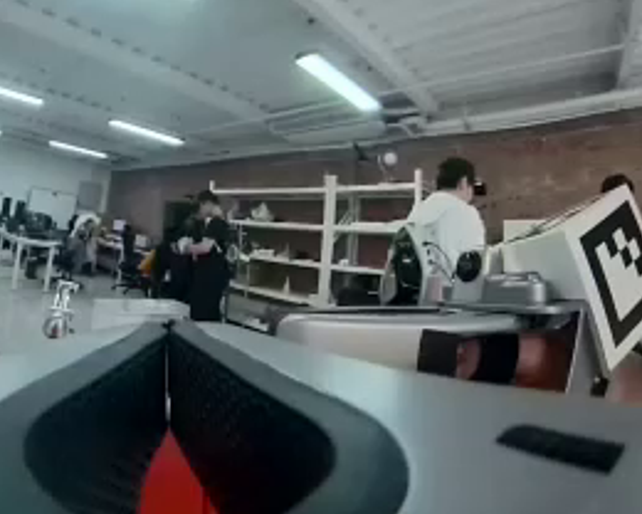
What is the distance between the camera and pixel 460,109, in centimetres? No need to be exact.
429 centimetres.
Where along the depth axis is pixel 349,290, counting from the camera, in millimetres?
3462 millimetres.
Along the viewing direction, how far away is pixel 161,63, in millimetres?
3243 millimetres.
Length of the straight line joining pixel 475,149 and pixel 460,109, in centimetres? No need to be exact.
49 centimetres.
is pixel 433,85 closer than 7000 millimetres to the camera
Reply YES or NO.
YES.
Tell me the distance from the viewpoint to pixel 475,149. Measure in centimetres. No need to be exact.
424 centimetres.
